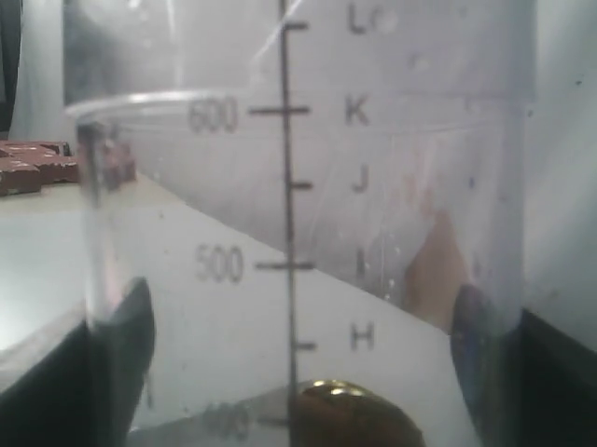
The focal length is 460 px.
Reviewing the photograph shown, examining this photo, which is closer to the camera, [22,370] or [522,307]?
[22,370]

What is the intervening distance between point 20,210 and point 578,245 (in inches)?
33.04

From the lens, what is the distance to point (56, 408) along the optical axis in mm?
74

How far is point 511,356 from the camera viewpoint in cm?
8.9

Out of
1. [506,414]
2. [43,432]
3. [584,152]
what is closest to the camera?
[43,432]

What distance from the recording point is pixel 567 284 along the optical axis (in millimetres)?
415

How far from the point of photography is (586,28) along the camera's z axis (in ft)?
1.270

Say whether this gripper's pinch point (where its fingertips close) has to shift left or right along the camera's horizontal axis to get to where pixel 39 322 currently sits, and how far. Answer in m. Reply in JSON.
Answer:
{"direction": "left", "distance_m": 0.229}

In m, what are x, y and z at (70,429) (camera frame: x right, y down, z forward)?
(-0.039, 0.038, 0.079)

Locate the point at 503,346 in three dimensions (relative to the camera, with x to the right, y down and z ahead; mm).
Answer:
(41, 29, 92)

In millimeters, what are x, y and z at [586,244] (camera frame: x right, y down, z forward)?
(249, 35, 401)

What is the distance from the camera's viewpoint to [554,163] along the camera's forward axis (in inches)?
16.30

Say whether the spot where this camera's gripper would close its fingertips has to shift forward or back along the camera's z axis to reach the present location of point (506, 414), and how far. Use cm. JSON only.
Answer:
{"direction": "back", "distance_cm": 2.9}

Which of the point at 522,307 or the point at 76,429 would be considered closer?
the point at 76,429

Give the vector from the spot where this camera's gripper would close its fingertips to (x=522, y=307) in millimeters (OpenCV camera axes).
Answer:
(214, 67, 325)

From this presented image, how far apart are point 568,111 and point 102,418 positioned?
1.417ft

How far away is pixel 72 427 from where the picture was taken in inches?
3.11

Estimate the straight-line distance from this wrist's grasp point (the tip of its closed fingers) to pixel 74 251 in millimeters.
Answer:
564

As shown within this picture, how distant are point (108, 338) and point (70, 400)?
15mm

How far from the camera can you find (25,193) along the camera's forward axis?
37.57 inches

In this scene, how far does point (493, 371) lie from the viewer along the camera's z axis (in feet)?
0.317

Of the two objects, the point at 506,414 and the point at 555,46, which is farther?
the point at 555,46

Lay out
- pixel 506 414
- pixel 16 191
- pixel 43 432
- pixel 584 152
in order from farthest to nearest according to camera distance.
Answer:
pixel 16 191
pixel 584 152
pixel 506 414
pixel 43 432

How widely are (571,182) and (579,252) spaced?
62 mm

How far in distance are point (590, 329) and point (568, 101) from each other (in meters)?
0.200

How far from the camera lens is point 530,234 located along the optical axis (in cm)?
43.4

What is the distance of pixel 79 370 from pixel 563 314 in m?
0.443
